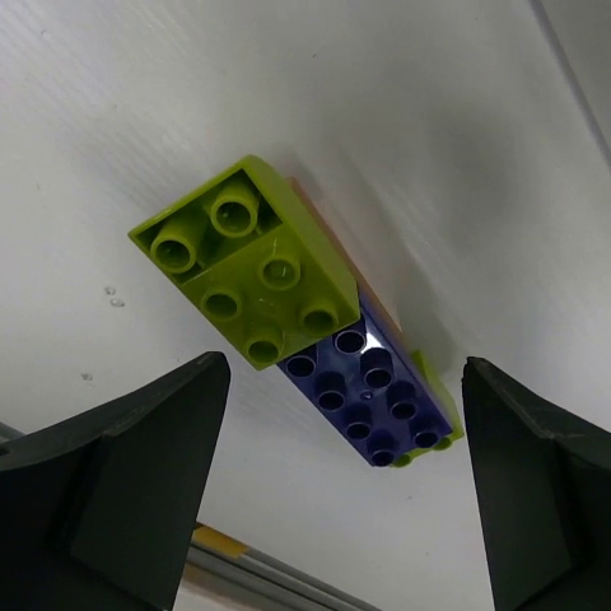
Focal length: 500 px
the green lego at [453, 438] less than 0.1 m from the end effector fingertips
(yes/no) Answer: Yes
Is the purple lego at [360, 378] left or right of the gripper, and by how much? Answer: 0.007 m right
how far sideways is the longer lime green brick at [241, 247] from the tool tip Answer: 0.020 m left
